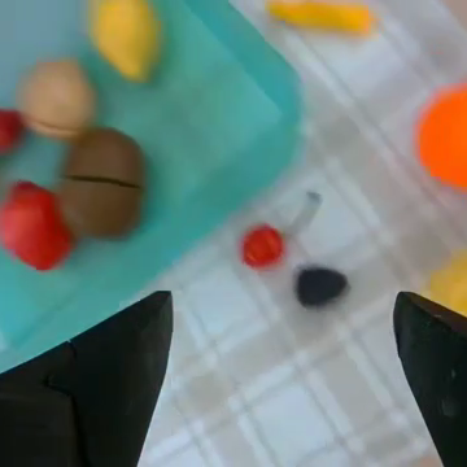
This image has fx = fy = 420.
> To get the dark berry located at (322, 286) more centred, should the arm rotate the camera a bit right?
yes
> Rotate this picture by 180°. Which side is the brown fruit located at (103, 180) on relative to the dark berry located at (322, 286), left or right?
right
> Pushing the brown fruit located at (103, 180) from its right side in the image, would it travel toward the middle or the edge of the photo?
the edge
